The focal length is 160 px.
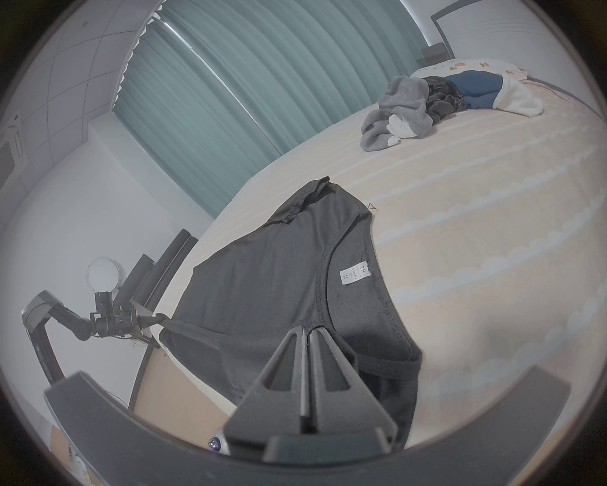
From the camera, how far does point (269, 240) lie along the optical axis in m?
0.334

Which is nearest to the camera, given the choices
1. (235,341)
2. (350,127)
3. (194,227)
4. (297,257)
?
(235,341)

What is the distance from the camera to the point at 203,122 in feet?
4.527

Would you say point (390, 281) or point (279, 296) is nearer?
point (390, 281)

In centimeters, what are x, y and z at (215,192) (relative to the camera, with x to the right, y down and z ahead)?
(-124.9, -73.3, 211.5)

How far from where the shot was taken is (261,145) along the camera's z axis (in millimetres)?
1527

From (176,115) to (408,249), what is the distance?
8.043 ft

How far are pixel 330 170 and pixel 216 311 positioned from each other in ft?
1.391

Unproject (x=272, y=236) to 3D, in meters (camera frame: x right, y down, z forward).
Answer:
(-0.063, -0.015, 0.337)

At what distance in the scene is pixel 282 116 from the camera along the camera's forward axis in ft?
4.203

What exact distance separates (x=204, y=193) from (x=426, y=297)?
269.6 centimetres

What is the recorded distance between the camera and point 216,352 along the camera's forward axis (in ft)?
0.662

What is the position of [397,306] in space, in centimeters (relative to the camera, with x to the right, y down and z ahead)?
(8.2, 5.4, 12.6)

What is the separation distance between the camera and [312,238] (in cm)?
25.2

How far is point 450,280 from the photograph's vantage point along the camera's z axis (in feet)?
0.352

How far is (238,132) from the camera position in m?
1.450

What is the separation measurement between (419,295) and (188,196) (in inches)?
116.10

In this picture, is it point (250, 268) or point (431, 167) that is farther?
point (250, 268)

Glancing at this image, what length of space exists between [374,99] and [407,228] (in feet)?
5.091

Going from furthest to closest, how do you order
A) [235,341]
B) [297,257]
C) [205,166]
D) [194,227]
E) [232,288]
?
[194,227]
[205,166]
[232,288]
[297,257]
[235,341]

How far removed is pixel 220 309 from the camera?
0.275 m

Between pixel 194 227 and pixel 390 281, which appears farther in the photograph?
pixel 194 227

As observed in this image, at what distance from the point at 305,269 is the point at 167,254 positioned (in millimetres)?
2419
